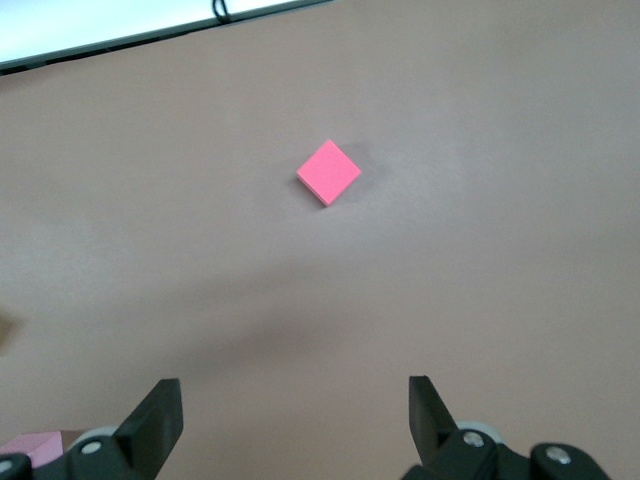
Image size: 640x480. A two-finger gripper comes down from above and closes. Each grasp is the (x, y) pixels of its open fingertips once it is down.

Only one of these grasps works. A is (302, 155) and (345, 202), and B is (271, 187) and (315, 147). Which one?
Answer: A

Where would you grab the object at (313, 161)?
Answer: [[307, 154], [349, 196]]

